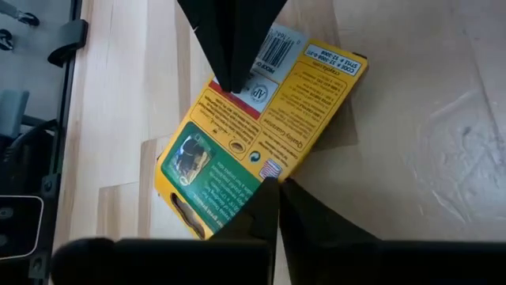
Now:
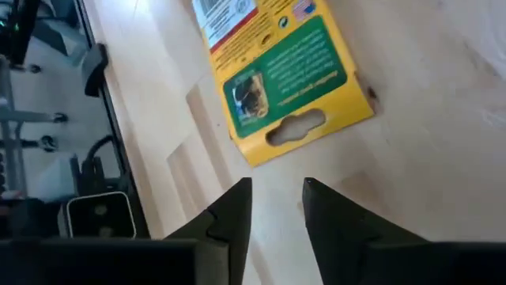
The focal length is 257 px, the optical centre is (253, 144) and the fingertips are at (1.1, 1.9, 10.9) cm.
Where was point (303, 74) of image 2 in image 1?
[221, 205]
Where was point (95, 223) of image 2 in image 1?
out of view
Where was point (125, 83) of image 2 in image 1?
[91, 79]
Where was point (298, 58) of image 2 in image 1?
[230, 192]
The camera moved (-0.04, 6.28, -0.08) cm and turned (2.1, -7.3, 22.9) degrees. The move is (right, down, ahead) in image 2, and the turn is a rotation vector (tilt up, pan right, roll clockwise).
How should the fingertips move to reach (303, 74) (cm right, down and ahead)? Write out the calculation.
In image 1: (221, 205)
Lens distortion: small
With the camera's turn undone = (221, 205) rotated by (-2.1, 7.3, -22.9) degrees = (281, 216)
Parallax in y = 216 - 74 = 142 px
Pixels from centre = 216 - 144 = 72 px
Depth = (focal length × move down - pixels from centre × move ahead) / parallax = (257 × 6.28 - 72 × (-0.08)) / 142 = (1613.96 - (-5.76)) / 142 = 1619.72 / 142 = 11.4 cm
Right of the camera = (x - centre x) × depth / focal length = (303 - 253) × 11.4 / 257 = 2.2 cm
Down from the camera = (y - centre y) × depth / focal length = (74 - 144) × 11.4 / 257 = -3.1 cm
Offset = (right, down, depth) - fingertips = (2.2, -3.1, 11.4) - (1.1, 1.9, 10.9) = (1.1, -5.0, 0.5) cm
Between the fingers? no
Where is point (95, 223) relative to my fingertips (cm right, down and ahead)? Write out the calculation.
In image 1: out of view, so can't triangulate
Estimated depth ≈ 19.0 cm
Right of the camera ≈ -11.9 cm
Down from the camera ≈ 5.9 cm
Offset = (right, down, depth) - fingertips = (-11.9, 5.9, 19.0) - (1.1, 1.9, 10.9) = (-13.0, 4.0, 8.1) cm
Between the fingers? no
